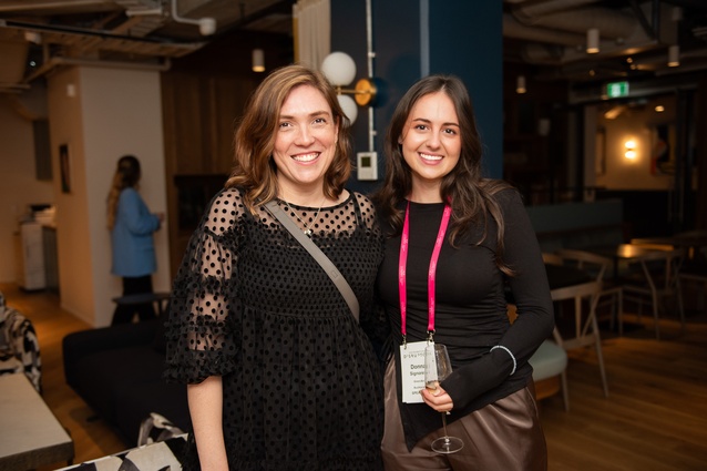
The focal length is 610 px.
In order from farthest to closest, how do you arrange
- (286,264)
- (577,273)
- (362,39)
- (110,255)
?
1. (110,255)
2. (577,273)
3. (362,39)
4. (286,264)

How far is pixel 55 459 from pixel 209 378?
1476 millimetres

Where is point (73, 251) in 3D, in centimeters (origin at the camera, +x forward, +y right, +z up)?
(703, -320, -18)

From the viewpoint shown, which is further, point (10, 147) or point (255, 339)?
point (10, 147)

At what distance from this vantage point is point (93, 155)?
6.41m

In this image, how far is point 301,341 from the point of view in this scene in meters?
1.47

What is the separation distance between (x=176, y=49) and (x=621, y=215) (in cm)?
623

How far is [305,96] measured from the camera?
151 cm

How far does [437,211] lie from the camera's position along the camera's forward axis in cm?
174

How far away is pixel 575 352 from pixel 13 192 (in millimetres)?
8693

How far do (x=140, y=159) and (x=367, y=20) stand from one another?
430 cm

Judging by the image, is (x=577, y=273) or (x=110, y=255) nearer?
(x=577, y=273)

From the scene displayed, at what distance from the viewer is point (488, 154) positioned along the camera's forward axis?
10.5 feet

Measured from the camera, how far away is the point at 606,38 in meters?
6.58

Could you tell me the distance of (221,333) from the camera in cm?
143

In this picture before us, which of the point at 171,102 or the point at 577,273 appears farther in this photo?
the point at 171,102

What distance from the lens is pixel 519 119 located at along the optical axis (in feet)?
34.2

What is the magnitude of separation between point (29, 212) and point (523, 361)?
9.80 meters

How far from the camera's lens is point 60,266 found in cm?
758

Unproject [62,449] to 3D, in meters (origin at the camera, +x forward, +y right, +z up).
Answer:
(2.49, -1.18, -0.87)

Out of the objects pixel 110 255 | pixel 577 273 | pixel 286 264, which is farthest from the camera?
pixel 110 255

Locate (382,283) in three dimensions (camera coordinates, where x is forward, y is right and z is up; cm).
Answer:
(171, 8, -13)

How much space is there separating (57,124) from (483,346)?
689 cm
